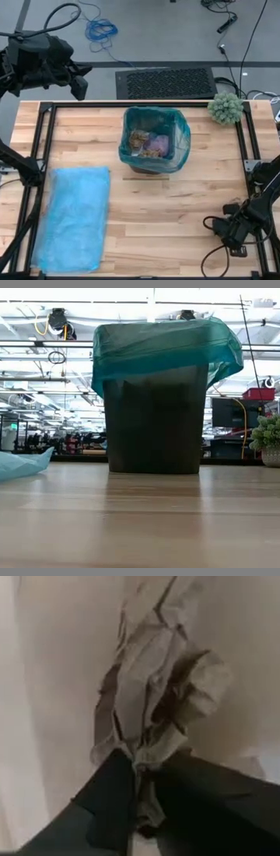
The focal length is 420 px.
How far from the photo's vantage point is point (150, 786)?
0.097m

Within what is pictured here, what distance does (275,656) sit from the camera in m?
0.102

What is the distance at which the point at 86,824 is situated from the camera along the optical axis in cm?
6.2

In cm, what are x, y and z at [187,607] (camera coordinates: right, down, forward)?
(1.1, -2.6, 9.7)

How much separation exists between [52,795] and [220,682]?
6.2cm

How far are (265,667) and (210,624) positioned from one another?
0.017 metres

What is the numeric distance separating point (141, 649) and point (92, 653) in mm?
19

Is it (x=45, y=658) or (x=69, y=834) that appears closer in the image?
(x=69, y=834)

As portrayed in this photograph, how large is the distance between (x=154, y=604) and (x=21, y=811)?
0.079m

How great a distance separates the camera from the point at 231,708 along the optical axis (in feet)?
0.358

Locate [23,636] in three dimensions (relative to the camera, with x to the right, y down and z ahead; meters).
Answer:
(-0.033, -0.022, 0.111)

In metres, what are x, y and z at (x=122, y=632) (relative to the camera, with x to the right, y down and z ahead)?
(-0.005, -0.021, 0.103)

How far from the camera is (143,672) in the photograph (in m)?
0.097

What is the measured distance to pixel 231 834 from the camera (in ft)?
0.207

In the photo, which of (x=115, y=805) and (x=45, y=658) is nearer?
(x=115, y=805)

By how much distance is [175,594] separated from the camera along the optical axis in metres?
0.095

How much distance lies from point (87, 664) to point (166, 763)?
0.118 feet

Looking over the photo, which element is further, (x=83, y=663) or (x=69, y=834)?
(x=83, y=663)

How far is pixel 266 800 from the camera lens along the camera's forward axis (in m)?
0.066

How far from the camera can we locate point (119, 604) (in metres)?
0.104
